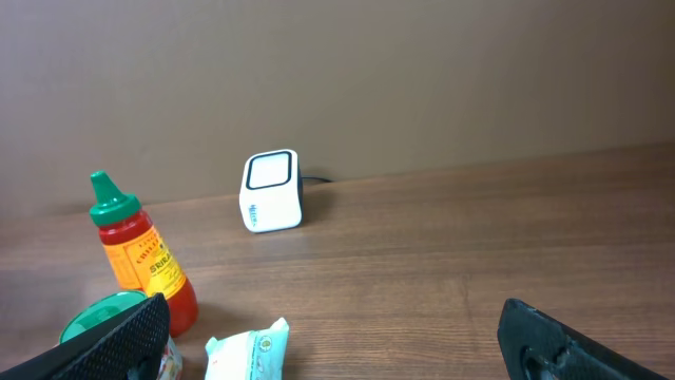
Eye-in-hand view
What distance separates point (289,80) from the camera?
0.574 metres
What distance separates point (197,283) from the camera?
0.436 metres
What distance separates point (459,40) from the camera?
0.520 metres
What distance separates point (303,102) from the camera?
0.589 metres
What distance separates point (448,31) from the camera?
0.515 metres
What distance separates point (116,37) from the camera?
0.572 metres
